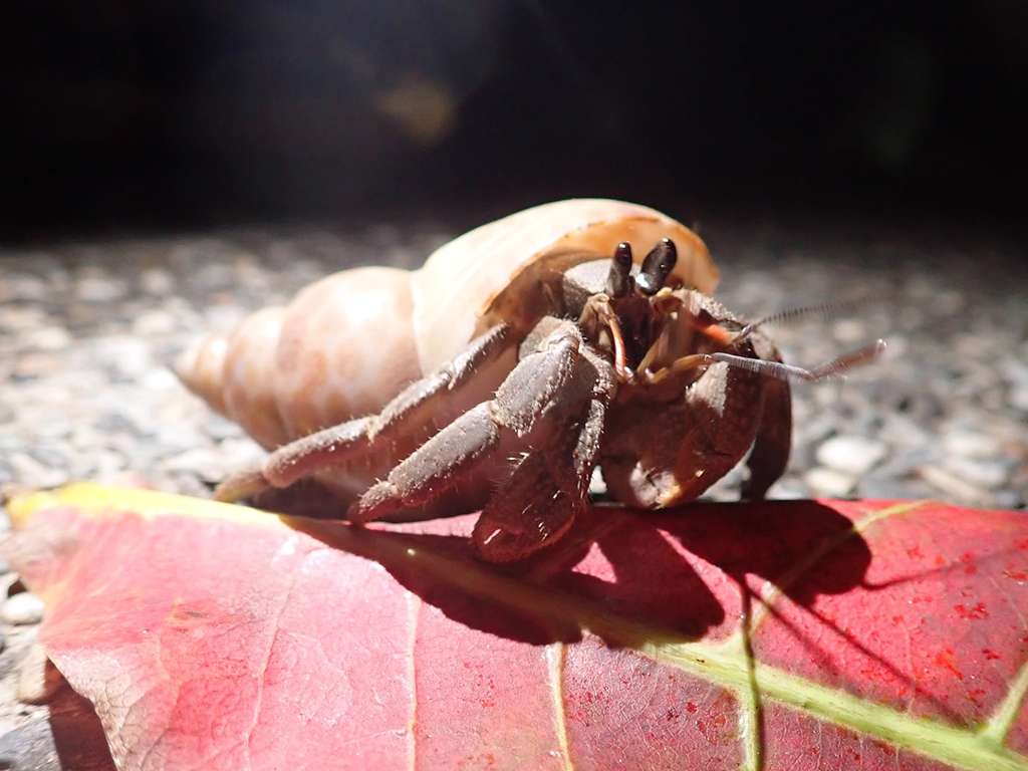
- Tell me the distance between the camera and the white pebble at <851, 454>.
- 11.9 cm
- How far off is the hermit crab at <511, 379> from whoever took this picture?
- 8.8 cm
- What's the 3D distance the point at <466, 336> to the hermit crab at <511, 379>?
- 1.1 cm
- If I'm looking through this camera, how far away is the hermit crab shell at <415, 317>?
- 10.0 cm
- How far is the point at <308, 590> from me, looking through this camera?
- 8.5 cm
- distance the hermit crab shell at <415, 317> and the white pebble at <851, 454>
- 5.3 cm
